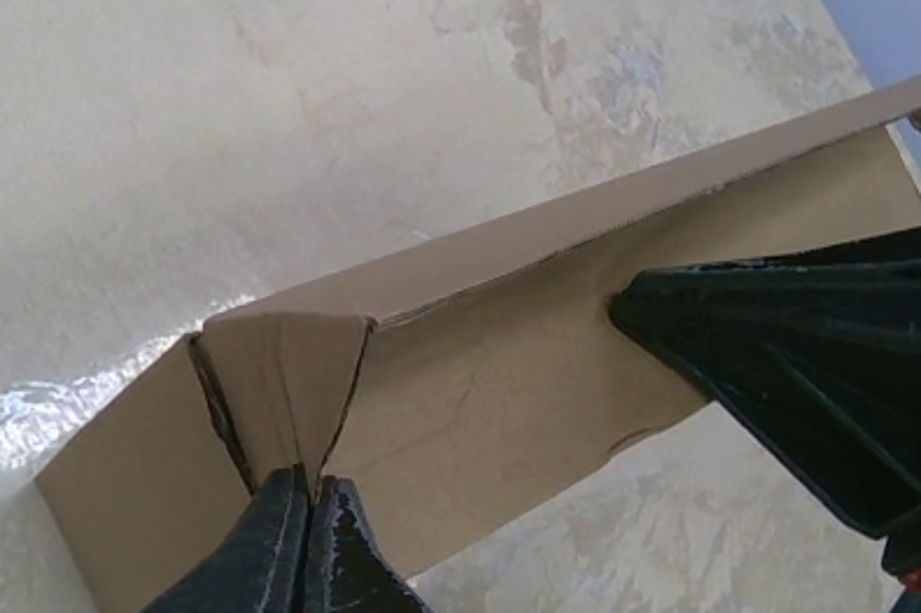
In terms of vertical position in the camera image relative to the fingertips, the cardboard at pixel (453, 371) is further up.
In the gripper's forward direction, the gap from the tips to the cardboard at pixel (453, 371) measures 48mm.
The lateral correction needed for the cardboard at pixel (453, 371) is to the right.
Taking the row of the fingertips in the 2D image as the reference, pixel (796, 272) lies above it.
